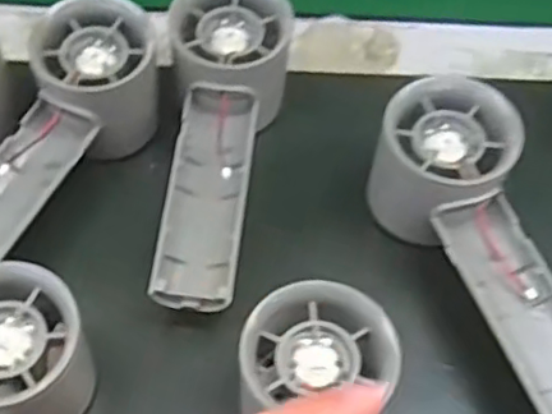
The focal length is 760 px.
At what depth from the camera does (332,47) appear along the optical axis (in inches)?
16.81

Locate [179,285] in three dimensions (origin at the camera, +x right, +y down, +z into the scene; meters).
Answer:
(-0.041, 0.033, 0.320)

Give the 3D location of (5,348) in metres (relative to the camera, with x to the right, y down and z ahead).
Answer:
(-0.103, 0.054, 0.282)

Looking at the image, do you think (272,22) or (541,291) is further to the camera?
(272,22)

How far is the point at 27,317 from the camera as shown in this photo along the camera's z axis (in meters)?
0.286

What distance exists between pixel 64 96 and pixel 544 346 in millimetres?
235

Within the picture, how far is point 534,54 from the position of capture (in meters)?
0.433

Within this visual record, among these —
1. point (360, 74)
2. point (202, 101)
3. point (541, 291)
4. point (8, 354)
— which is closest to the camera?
point (8, 354)

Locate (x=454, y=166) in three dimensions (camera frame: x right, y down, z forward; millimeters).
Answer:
(76, -16, 336)

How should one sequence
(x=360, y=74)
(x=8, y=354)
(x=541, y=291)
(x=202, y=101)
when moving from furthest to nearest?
(x=360, y=74), (x=202, y=101), (x=541, y=291), (x=8, y=354)

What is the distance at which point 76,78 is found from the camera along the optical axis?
0.350 metres

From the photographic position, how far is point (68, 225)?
1.225 feet

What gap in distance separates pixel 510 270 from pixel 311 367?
104 millimetres

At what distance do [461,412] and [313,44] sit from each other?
20.9 centimetres

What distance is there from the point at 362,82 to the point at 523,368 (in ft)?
0.593

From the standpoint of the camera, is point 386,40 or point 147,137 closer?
point 147,137

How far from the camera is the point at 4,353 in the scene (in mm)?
281

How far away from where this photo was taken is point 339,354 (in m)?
0.289

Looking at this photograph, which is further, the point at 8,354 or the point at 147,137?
the point at 147,137

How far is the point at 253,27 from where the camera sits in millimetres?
368

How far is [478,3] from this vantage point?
651 millimetres

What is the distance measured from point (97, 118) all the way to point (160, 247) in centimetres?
7.1

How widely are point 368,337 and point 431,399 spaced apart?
80mm
